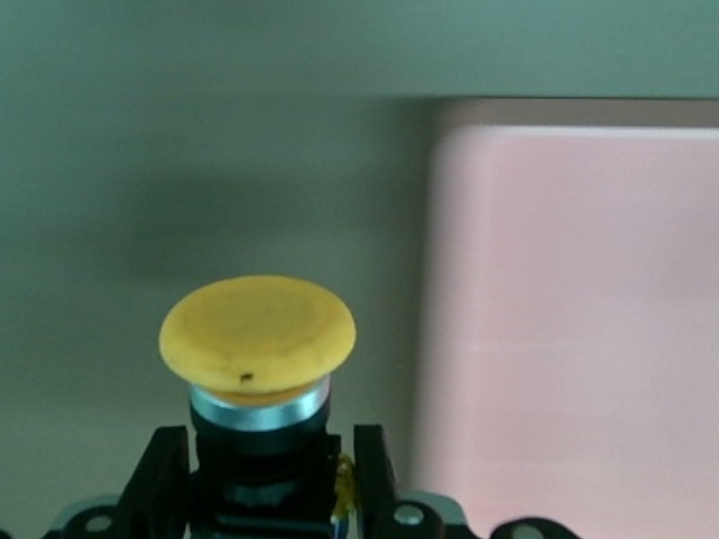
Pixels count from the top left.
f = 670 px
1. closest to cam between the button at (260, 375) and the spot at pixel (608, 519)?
The nearer one is the button at (260, 375).
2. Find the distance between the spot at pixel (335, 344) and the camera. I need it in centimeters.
Around 13.9 centimeters.
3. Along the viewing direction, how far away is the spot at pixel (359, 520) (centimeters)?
13.6 centimeters, roughly.
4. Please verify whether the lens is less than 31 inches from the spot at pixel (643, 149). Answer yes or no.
Yes.
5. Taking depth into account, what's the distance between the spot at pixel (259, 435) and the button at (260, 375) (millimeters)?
About 15 millimeters, straight-line.
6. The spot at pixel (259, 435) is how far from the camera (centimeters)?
About 13.7 centimeters.
